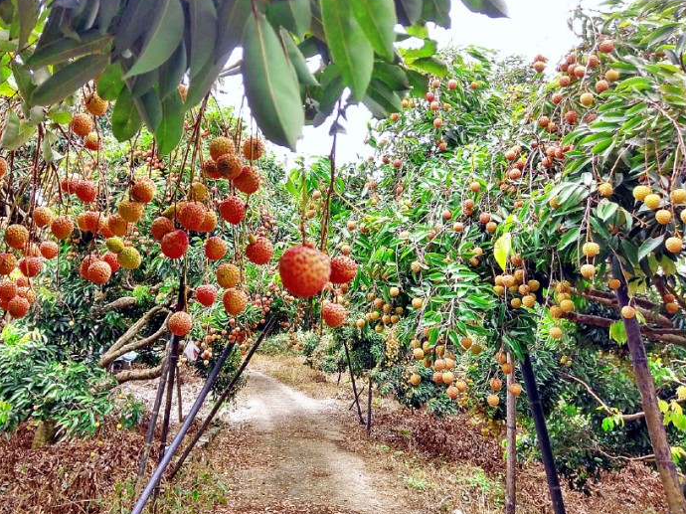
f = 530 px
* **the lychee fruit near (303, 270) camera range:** 42 centimetres
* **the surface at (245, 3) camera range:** 38 centimetres
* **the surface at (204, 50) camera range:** 40 centimetres
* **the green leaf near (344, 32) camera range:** 37 centimetres
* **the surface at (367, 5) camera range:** 37 centimetres
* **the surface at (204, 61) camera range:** 40 centimetres
